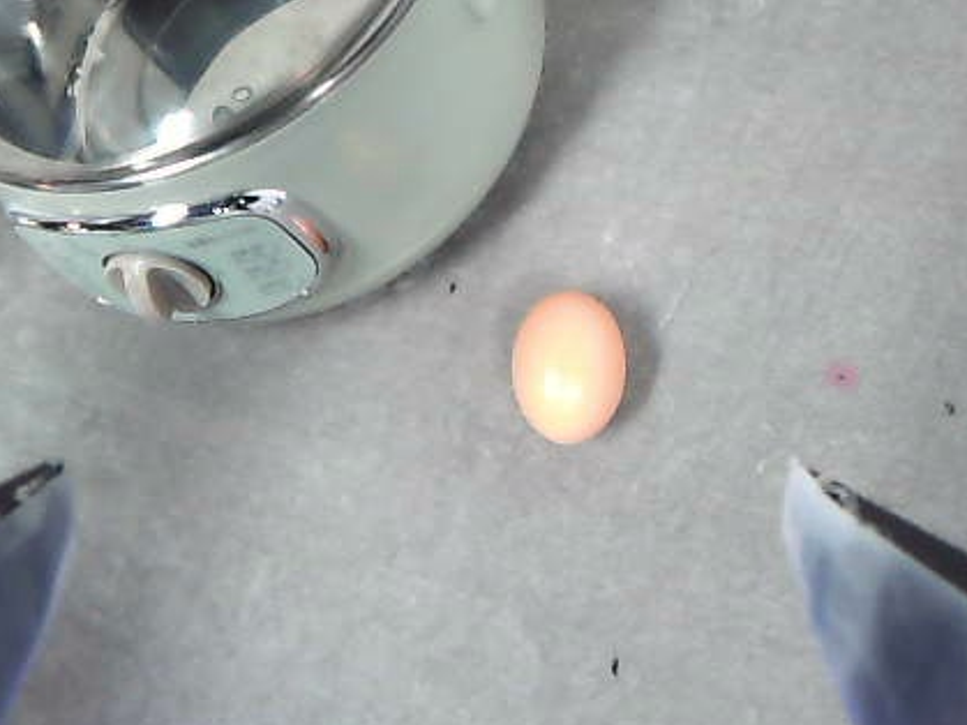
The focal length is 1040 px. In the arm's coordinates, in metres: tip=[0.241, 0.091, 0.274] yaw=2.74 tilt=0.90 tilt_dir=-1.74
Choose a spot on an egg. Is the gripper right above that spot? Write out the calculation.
Egg: pixel (568, 363)
Spot straight below the gripper: (651, 723)
Gap right in the picture ≈ -0.016 m
Gap up in the picture ≈ 0.116 m
Picture right, in the arm's axes = (cos(yaw), sin(yaw)) = (cos(2.74), sin(2.74)) = (-0.920, 0.391)
Picture up, in the arm's axes = (-sin(yaw), cos(yaw)) = (-0.391, -0.920)
Move = gap right × picture right + gap up × picture up = -0.016 × (-0.920, 0.391) + 0.116 × (-0.391, -0.920) = (-0.031, -0.113) m
New position = tip + move = (0.241, 0.091) + (-0.031, -0.113) = (0.210, -0.022) m
Distance to move = √((-0.031)² + (-0.113)²) = 0.117 m
Lined up (within 0.02 m)? 0.117 ≥ 0.02, so no
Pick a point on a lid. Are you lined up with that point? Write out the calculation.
Lid: pixel (98, 26)
Spot straight below the gripper: (651, 723)
Gap right in the picture ≈ -0.222 m
Gap up in the picture ≈ 0.293 m
Picture right, in the arm's axes = (cos(yaw), sin(yaw)) = (cos(2.74), sin(2.74)) = (-0.920, 0.391)
Picture up, in the arm's axes = (-sin(yaw), cos(yaw)) = (-0.391, -0.920)
Move = gap right × picture right + gap up × picture up = -0.222 × (-0.920, 0.391) + 0.293 × (-0.391, -0.920) = (0.090, -0.356) m
New position = tip + move = (0.241, 0.091) + (0.090, -0.356) = (0.331, -0.265) m
Distance to move = √(0.090² + (-0.356)²) = 0.367 m
Lined up (within 0.02 m)? 0.367 ≥ 0.02, so no
